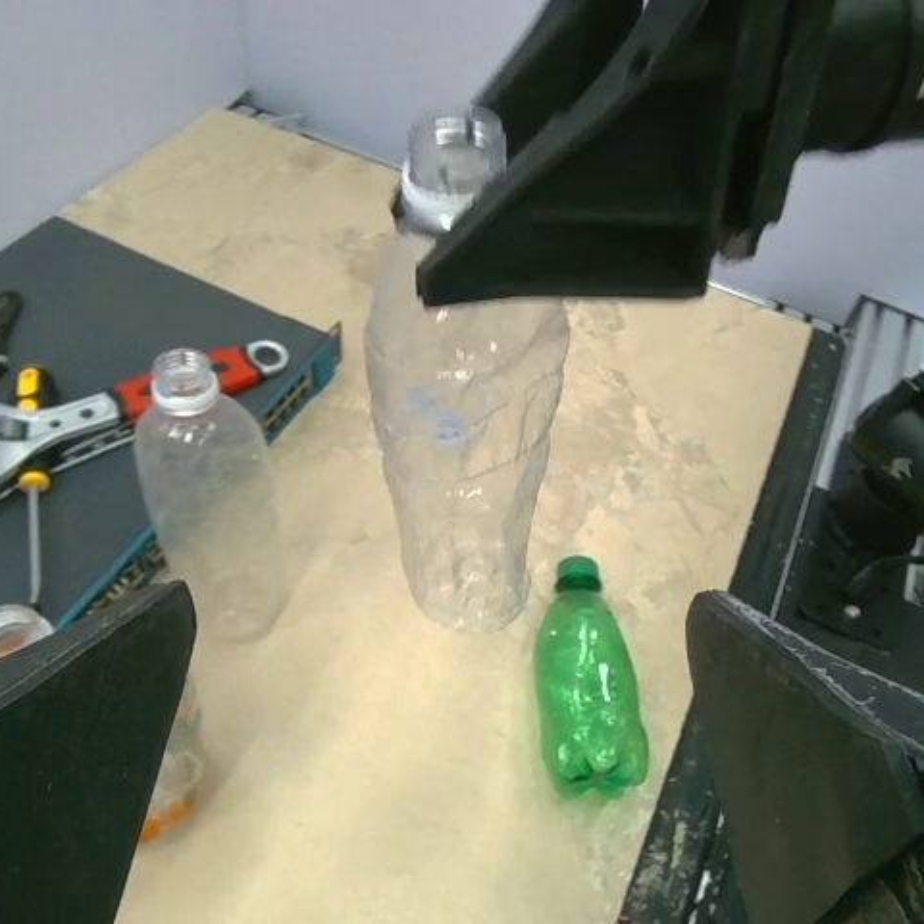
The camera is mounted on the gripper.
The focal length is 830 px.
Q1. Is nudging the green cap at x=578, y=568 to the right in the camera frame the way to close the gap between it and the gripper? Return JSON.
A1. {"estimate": "no"}

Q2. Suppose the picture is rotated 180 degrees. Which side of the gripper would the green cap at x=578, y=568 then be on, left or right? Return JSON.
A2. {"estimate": "left"}

